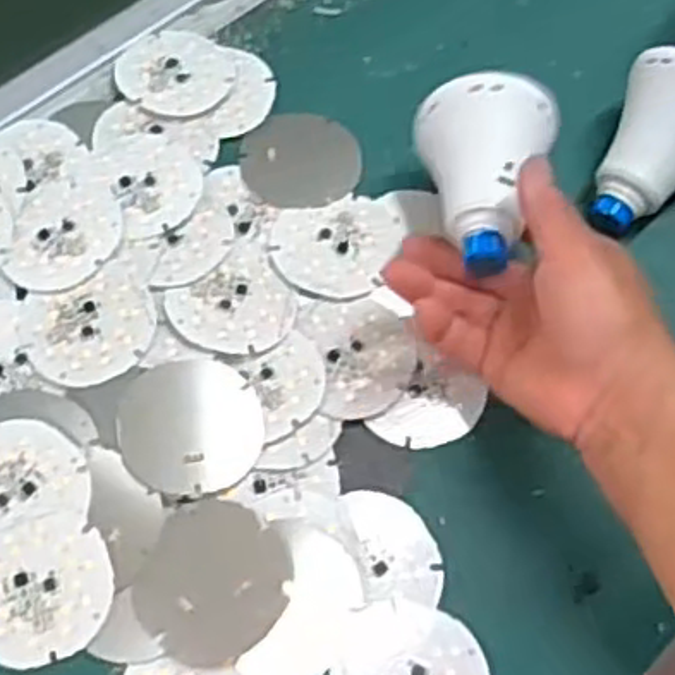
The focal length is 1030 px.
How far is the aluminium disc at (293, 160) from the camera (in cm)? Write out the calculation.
Edge pixels: (240, 160), (361, 160)
Physical span ≈ 6.1 cm
Apparent span = 361 - 240 = 121 px
Depth = focal length · physical span / apparent span = 1030 · 6.1 / 121 = 51.9 cm
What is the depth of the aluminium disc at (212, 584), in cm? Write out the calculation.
Edge pixels: (212, 499), (212, 668)
Physical span ≈ 6.8 cm
Apparent span = 668 - 499 = 169 px
Depth = focal length · physical span / apparent span = 1030 · 6.8 / 169 = 41.4 cm
